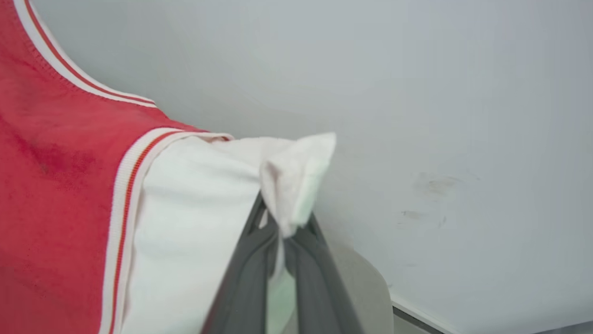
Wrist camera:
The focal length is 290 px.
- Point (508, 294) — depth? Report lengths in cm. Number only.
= 69.5
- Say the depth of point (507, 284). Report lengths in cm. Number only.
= 67.3
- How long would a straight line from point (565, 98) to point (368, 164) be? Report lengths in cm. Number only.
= 29.7
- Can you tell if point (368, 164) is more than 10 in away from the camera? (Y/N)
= Y.
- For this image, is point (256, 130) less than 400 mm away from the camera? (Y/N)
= N.
